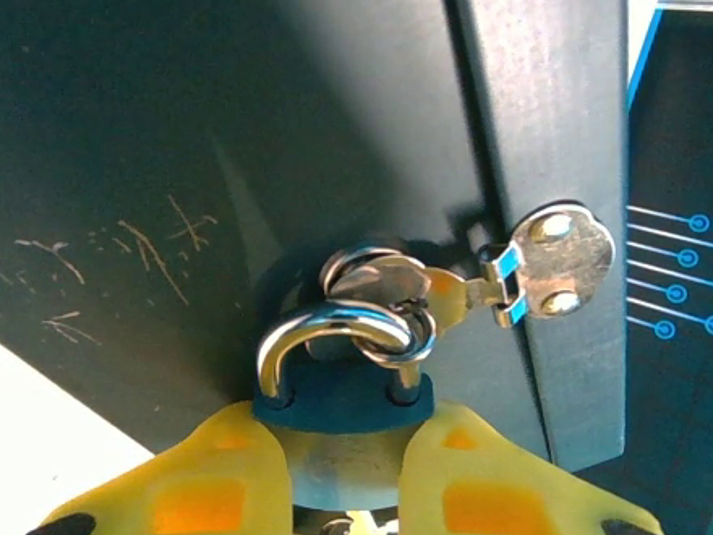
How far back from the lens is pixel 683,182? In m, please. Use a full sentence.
In camera coordinates, pixel 683,182 has a depth of 0.643 m.
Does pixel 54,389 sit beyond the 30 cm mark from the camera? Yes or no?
No
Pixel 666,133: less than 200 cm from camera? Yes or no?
Yes
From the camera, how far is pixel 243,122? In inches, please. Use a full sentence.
The distance between the lens and pixel 243,122 is 2.3 in.
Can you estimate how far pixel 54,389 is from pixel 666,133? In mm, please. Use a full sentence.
The distance separating pixel 666,133 and pixel 54,389 is roughly 658 mm.
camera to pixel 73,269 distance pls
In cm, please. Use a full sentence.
Seen from the camera, pixel 73,269 lies at a depth of 7.0 cm.
